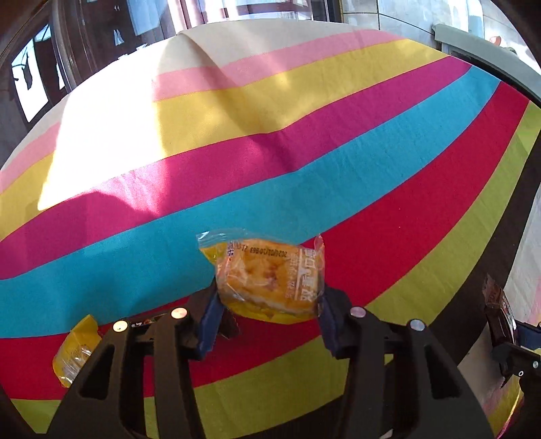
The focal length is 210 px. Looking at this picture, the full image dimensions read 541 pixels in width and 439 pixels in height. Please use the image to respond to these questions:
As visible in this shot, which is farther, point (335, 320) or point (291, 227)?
point (291, 227)

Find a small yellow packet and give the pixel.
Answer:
(76,351)

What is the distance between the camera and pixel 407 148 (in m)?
0.17

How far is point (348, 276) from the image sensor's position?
138mm

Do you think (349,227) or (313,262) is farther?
(349,227)

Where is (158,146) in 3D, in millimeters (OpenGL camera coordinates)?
(-75, 52, -121)

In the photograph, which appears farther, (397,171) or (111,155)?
(397,171)

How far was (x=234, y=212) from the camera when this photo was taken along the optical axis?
0.505 ft

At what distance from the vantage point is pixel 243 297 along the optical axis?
90 mm

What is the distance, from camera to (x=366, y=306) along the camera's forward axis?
0.12 metres

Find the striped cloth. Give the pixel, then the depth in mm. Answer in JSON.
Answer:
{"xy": [304, 135], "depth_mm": 162}

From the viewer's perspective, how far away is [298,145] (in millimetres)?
163

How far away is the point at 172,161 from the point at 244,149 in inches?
2.15

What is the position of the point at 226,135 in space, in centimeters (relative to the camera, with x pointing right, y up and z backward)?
(-3.1, 6.3, -14.1)

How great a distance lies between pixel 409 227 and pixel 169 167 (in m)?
0.20

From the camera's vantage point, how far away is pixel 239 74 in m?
0.12

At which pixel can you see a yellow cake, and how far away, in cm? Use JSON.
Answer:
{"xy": [270, 277], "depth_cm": 9.3}

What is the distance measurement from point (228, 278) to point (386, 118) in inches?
8.15

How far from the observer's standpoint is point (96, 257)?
11.5cm

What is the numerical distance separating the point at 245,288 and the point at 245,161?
0.326 ft
